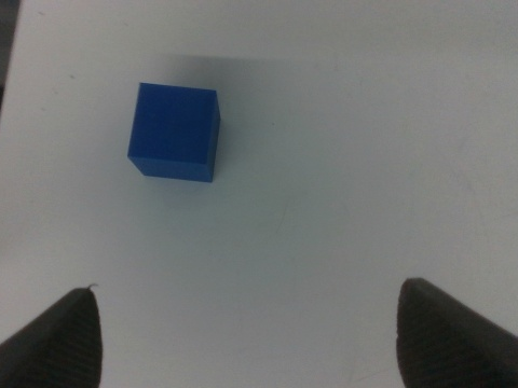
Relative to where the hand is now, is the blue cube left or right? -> Left
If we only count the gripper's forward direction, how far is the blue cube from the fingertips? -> 18.5 cm
